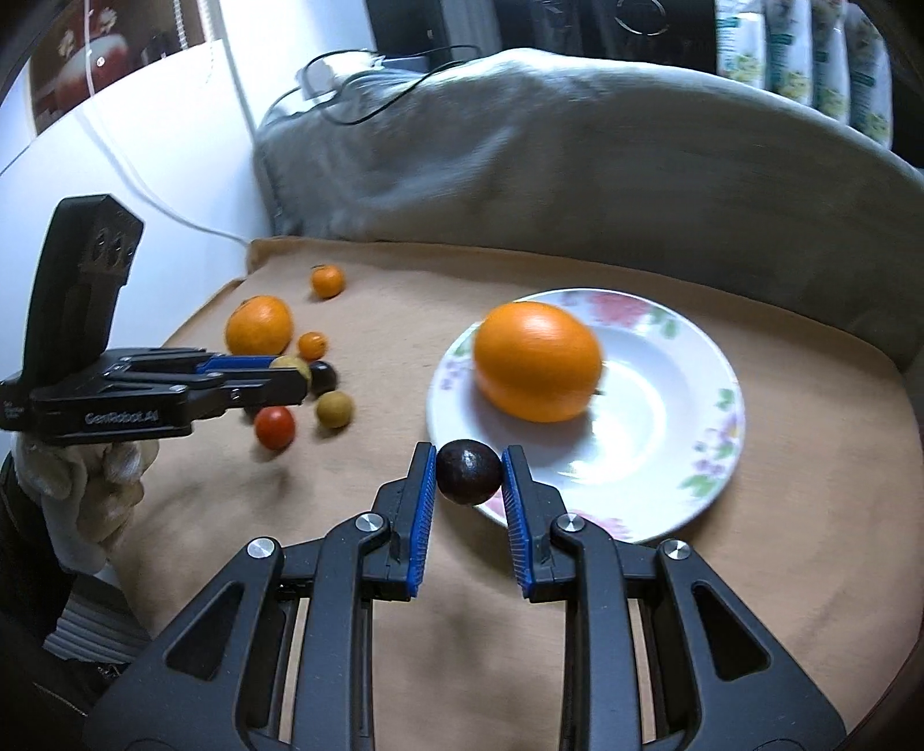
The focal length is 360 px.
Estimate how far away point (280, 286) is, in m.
0.402
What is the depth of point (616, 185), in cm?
22.4
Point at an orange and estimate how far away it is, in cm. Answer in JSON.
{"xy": [537, 358], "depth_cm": 17.2}
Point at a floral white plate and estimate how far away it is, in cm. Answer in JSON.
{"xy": [652, 449], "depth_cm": 17.5}
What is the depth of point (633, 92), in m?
0.169
